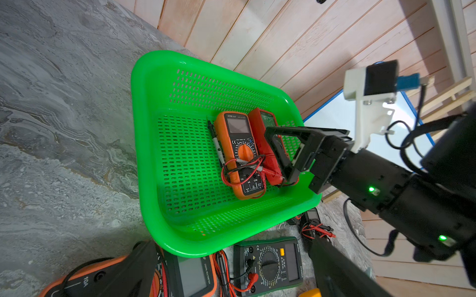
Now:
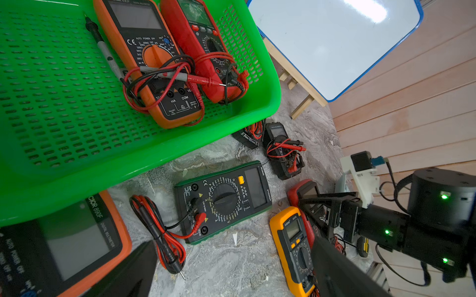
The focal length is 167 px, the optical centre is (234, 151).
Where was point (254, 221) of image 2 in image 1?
[285, 293]
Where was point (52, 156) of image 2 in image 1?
[177, 206]
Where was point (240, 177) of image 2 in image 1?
[282, 249]
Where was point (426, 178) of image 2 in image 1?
moved
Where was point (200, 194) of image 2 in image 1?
[253, 257]
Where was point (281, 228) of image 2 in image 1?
out of view
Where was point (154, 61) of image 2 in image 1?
[243, 154]
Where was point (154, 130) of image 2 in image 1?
[229, 197]
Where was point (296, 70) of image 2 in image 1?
hidden
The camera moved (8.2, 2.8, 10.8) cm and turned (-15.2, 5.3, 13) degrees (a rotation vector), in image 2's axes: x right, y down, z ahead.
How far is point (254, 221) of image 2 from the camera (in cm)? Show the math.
Same point in image 1: (285, 293)
Lens distortion: small, but non-square pixels can throw off triangulation
Depth by eye ≈ 30.0 cm
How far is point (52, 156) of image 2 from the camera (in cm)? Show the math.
Same point in image 1: (177, 206)
Lens distortion: small
With the camera's turn undone = (177, 206) rotated by (15.2, -5.3, -13) degrees = (172, 174)
Parallax in x = 172 - 52 = 120 px
Pixels from centre = 172 - 234 = -62 px
Depth = (focal length × move right - pixels from centre × move ahead) / parallax = (167 × 8.2 - (-62) × 10.8) / 120 = (1369.4 - (-669.6)) / 120 = 2039 / 120 = 17.0 cm
